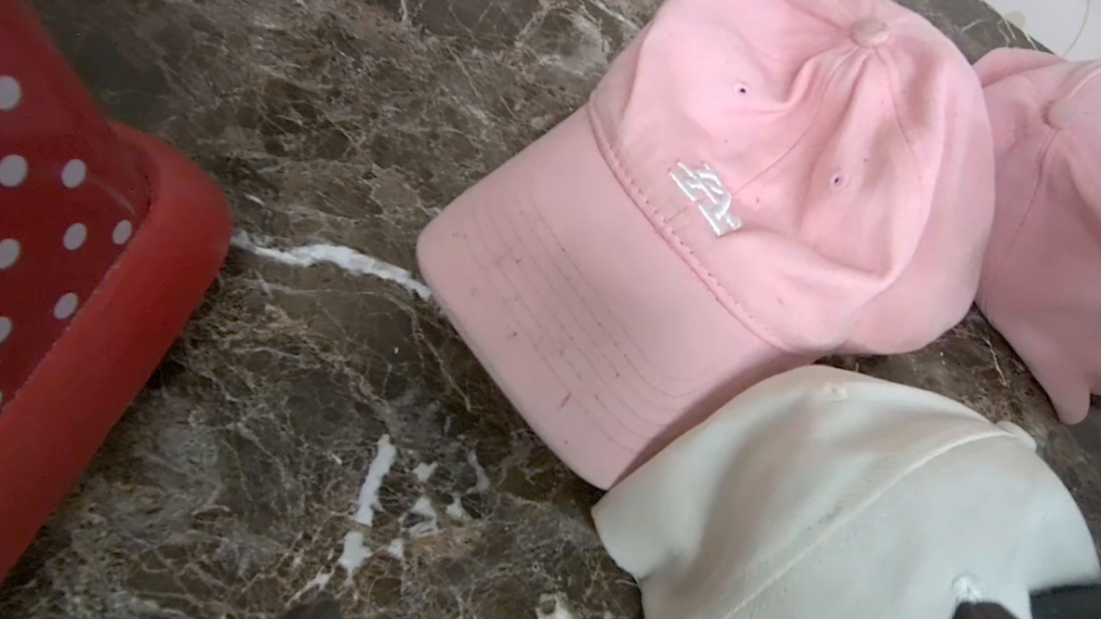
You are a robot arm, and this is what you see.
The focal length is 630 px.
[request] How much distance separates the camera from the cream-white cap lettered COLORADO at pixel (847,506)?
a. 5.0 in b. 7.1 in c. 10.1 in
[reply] b
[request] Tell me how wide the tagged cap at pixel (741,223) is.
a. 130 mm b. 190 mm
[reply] a
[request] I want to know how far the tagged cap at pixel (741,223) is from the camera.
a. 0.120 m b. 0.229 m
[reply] b
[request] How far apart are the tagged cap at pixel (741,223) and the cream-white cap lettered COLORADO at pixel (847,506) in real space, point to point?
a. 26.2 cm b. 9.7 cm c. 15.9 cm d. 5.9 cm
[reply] b
